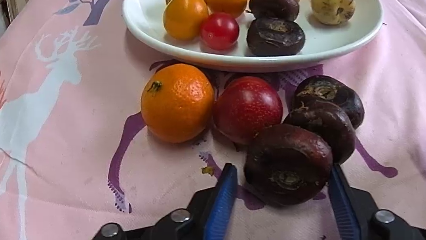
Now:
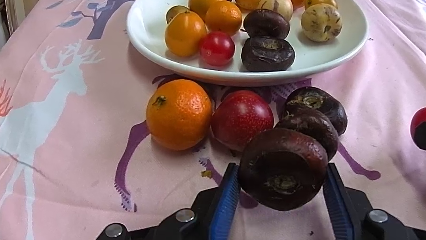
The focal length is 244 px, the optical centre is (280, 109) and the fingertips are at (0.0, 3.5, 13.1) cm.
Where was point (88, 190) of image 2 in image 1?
[81, 188]
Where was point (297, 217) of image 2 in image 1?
[302, 214]
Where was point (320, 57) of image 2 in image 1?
[332, 41]
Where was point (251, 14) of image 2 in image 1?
out of view
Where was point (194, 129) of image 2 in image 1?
[194, 119]
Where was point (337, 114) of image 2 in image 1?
[353, 104]
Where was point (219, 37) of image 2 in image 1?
[222, 18]
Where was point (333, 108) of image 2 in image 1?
[348, 98]
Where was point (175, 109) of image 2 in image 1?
[172, 95]
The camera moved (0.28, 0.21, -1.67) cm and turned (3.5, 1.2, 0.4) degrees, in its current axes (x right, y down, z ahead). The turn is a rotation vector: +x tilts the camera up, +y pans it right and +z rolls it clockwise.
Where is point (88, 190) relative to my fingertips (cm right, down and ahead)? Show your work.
Same point in image 1: (81, 188)
Lens distortion: too large to triangulate
Depth ≈ 11.8 cm
Right of the camera ≈ -12.8 cm
Down from the camera ≈ 5.4 cm
From the fingertips = (right, down, depth) - fingertips = (-12.8, 5.4, 11.8) - (0.0, 3.5, 13.1) = (-12.8, 1.9, -1.3) cm
Between the fingers? no
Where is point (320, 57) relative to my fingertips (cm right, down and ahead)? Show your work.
Same point in image 1: (332, 41)
Lens distortion: small
With the camera's turn undone = (332, 41) rotated by (-3.5, -1.2, -0.4) degrees = (326, 57)
Disparity in x = 326 - 320 = 6 px, too small to triangulate
Depth ≈ 22.4 cm
Right of the camera ≈ 3.8 cm
Down from the camera ≈ -4.9 cm
From the fingertips = (right, down, depth) - fingertips = (3.8, -4.9, 22.4) - (0.0, 3.5, 13.1) = (3.8, -8.4, 9.3) cm
Between the fingers? no
